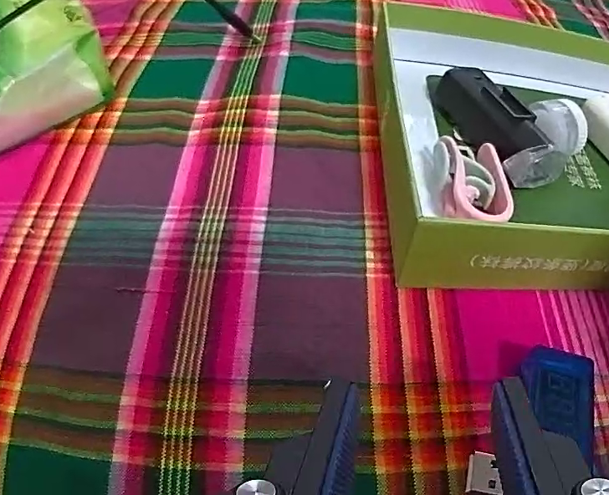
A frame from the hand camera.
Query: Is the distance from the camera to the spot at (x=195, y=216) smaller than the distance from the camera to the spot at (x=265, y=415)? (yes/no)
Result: No
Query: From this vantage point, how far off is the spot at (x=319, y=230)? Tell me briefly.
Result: The depth of the spot at (x=319, y=230) is 0.185m.
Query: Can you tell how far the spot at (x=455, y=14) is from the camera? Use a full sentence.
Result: The camera sees the spot at (x=455, y=14) at a depth of 0.231m.
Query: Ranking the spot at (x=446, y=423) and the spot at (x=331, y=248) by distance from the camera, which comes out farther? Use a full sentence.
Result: Of the pair the spot at (x=446, y=423) and the spot at (x=331, y=248), the one farther out is the spot at (x=331, y=248).
